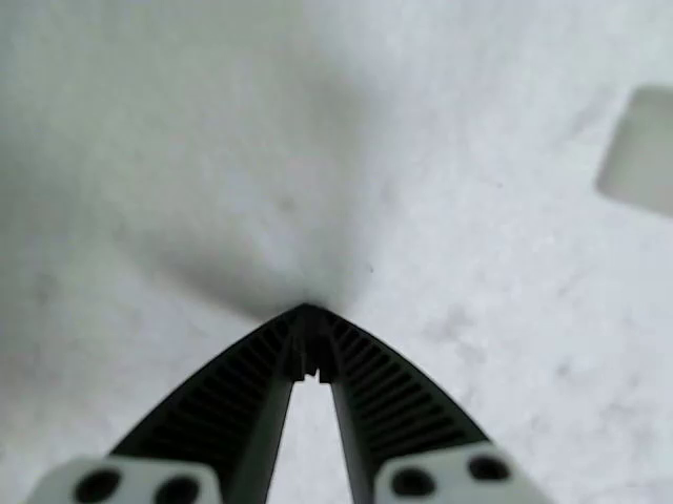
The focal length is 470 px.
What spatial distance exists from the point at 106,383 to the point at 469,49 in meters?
0.151

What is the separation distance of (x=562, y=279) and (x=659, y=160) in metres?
0.041

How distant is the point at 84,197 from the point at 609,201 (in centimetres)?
14.1

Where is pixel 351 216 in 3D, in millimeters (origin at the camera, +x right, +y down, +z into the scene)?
(4, -10, 132)

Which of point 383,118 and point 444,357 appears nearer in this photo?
point 383,118

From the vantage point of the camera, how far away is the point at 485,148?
0.401 ft

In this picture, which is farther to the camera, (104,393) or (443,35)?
(104,393)

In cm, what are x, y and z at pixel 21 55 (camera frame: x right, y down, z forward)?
(-7.3, -4.6, 11.0)

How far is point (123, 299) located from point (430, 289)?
0.093m

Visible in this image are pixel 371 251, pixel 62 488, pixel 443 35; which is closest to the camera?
pixel 62 488

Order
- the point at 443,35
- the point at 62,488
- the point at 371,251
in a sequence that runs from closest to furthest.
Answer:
the point at 62,488, the point at 443,35, the point at 371,251

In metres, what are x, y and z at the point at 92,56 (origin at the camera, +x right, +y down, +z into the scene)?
(-0.057, -0.045, 0.110)

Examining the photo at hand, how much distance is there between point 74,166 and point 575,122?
128 mm

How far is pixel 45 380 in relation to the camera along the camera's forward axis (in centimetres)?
16.1

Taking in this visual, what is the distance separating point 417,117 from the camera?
118 millimetres

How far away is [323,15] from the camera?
0.348 feet

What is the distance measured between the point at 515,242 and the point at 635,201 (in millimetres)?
33

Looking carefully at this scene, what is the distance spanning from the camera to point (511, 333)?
0.497ft

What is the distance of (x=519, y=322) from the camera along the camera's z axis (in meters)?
0.150

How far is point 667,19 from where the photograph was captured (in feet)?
0.351

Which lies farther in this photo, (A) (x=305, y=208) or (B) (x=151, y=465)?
(A) (x=305, y=208)

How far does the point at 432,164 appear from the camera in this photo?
0.124 metres

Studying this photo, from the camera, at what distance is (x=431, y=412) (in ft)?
0.306
